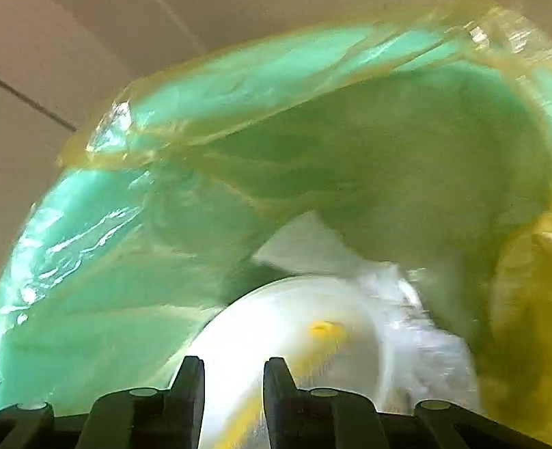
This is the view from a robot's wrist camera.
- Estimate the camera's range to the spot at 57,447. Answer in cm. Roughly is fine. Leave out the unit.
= 7
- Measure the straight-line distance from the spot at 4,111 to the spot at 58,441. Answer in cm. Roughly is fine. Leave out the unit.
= 17
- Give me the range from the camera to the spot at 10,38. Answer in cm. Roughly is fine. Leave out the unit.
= 18
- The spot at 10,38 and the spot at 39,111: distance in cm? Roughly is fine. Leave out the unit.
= 4
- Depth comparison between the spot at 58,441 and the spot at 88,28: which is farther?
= spot at 88,28
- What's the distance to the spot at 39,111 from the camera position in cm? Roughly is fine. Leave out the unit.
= 21
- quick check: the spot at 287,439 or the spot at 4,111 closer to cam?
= spot at 287,439
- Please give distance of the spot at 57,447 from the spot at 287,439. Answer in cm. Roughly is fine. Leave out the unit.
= 4
